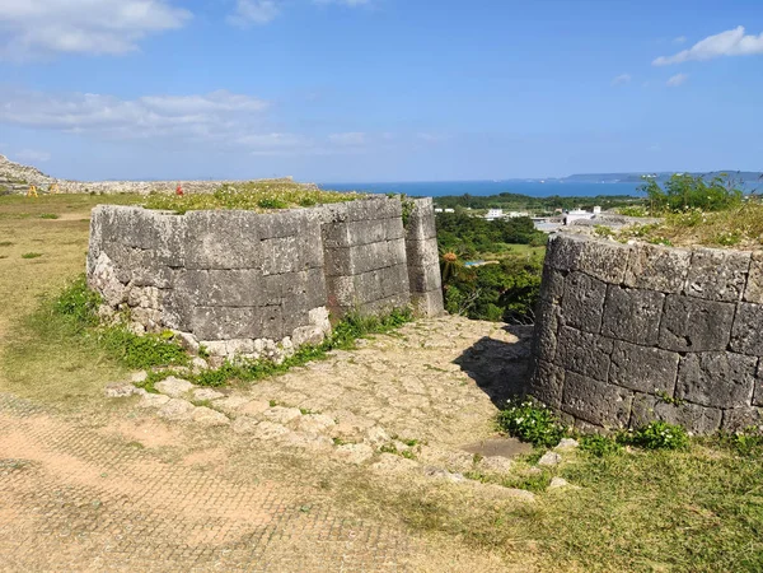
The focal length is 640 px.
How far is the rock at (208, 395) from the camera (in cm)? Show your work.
Opposite edges: (193, 395), (224, 394)
True size ≈ 38.0 cm
Apparent size = √((224 − 193)² + (395 − 394)²) = 31 px
Distance = focal length × true size / apparent size = 640 × 38.0 / 31 = 784.5 cm
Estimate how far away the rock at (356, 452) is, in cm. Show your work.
Opposite edges: (334, 453), (373, 453)
True size ≈ 38.6 cm
Apparent size = 373 − 334 = 39 px
Distance = focal length × true size / apparent size = 640 × 38.6 / 39 = 633.4 cm
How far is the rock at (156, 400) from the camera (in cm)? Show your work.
Opposite edges: (140, 396), (169, 400)
True size ≈ 34.7 cm
Apparent size = √((169 − 140)² + (400 − 396)²) = 29 px
Distance = focal length × true size / apparent size = 640 × 34.7 / 29 = 765.8 cm
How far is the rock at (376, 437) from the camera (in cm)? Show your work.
Opposite edges: (370, 427), (384, 445)
True size ≈ 23.8 cm
Apparent size = √((384 − 370)² + (445 − 427)²) = 23 px
Distance = focal length × true size / apparent size = 640 × 23.8 / 23 = 662.3 cm
